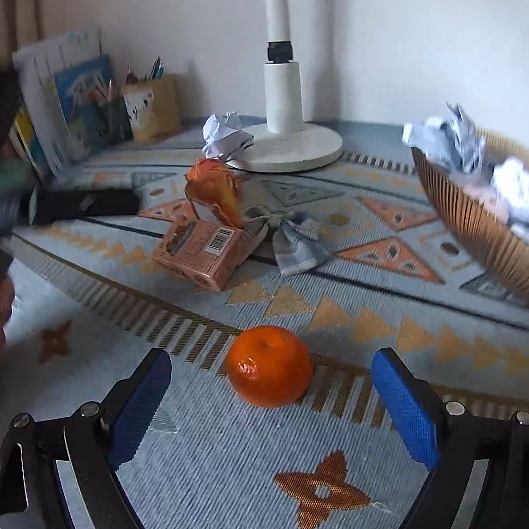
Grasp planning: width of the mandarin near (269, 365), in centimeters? 3.9 cm
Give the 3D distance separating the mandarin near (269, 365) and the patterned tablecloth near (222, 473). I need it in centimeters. 6.0 cm
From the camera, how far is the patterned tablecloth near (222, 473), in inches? 4.1 in
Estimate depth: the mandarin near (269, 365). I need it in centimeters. 11.2 cm
